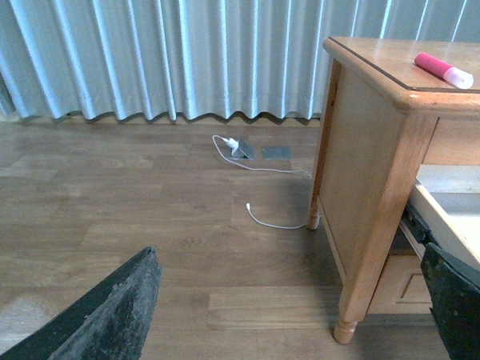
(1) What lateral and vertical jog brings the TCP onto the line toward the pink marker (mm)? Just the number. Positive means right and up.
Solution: [216, 8]
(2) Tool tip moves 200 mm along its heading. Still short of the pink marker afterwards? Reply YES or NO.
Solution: YES
